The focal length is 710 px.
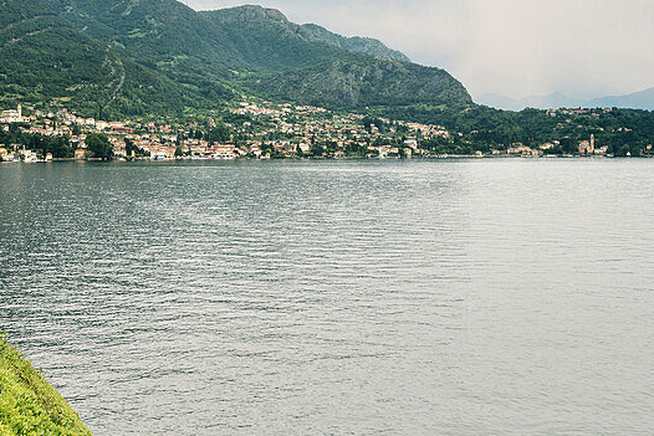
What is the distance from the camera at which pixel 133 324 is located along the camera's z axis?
92.6 ft

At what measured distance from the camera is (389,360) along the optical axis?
84.1 ft

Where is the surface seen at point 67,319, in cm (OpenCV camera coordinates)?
(-1081, 424, 2866)

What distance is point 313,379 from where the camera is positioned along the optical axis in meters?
23.2

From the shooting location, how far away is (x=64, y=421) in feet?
41.4

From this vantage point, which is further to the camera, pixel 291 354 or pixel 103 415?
pixel 291 354

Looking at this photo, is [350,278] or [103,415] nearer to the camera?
[103,415]

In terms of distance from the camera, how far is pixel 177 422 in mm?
19156

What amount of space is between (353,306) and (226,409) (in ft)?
44.5

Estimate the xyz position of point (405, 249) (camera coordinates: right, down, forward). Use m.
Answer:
(5.29, 2.15, 49.88)

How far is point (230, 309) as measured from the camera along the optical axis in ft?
103

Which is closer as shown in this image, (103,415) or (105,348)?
(103,415)

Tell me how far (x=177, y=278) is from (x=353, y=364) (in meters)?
15.3

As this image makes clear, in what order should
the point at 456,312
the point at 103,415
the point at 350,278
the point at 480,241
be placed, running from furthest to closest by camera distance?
the point at 480,241 > the point at 350,278 > the point at 456,312 > the point at 103,415

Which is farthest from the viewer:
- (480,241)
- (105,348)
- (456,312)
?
(480,241)

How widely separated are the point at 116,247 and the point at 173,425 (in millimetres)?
29543

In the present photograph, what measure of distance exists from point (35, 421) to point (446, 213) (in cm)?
6490

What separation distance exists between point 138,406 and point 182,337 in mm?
6765

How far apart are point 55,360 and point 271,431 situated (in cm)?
887

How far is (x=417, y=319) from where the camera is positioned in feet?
102

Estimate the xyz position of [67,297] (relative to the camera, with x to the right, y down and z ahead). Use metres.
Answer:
(-12.30, 3.77, 32.58)

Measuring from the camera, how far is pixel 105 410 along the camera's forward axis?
19456 millimetres

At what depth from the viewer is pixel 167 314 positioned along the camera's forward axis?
2985cm
